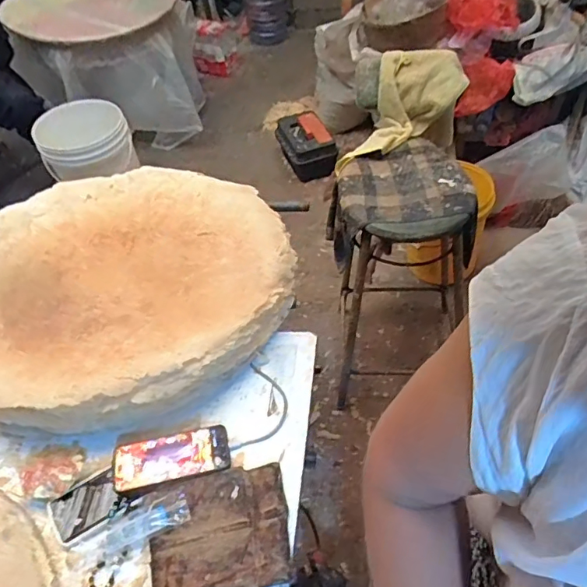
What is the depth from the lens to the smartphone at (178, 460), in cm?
73.5
